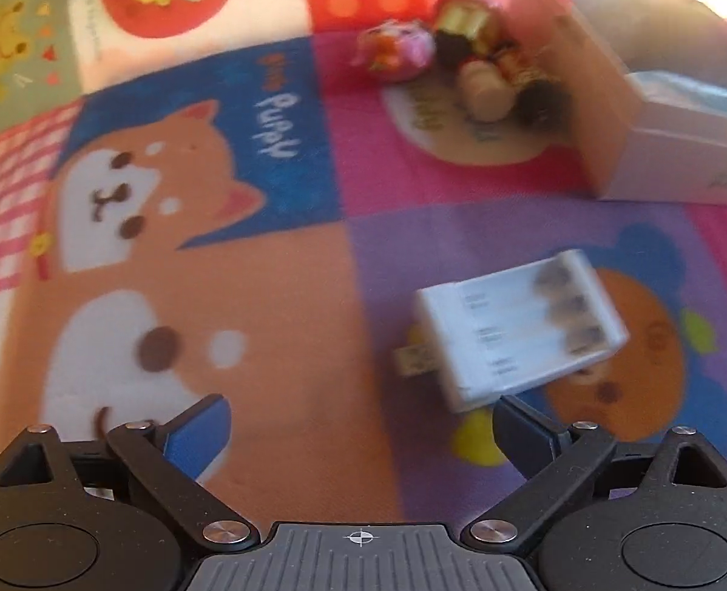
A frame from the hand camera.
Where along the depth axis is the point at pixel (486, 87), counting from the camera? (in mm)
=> 232
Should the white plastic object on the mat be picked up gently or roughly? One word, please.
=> Gently
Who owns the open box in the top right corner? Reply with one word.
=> Unknown
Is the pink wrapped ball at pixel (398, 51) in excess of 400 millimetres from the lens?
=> Nope.
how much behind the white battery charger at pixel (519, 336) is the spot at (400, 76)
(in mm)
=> 96
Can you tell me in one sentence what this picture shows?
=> A two-fingered gripper is held over a colourful mat printed with cartoon animals, with a white slotted plastic device lying on it and a pinkish open box beside a cluster of small items at the back.
